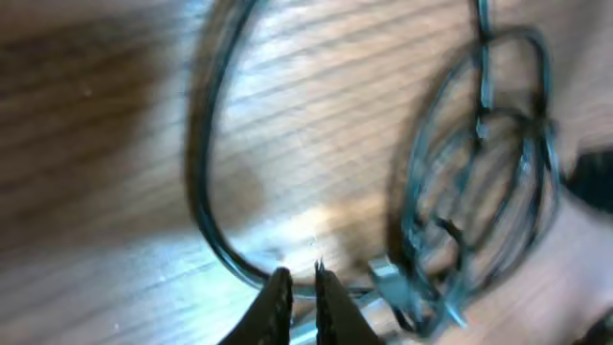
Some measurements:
Q: I'd like the distance from the camera to point (238, 70). Round it.
A: 0.09 m
Q: Which is closest to the camera between point (505, 137) and point (354, 44)?
A: Point (354, 44)
Q: the depth at point (312, 37)? Round it.
A: 0.09 m
Q: Is point (517, 56) or point (369, 151) the nearer one?
A: Point (369, 151)
Q: Could you tell me how far apart point (517, 56) and point (238, 70) really are? Round it.
A: 0.13 m
Q: How far are point (312, 37) and point (505, 137) from each other? Round it.
A: 0.12 m
Q: In the actual world, point (354, 44) is how far from point (369, 151)? Round it.
A: 0.04 m
Q: For this image, is point (578, 311) less than 0.7 m away from the camera? Return a boolean.
A: True
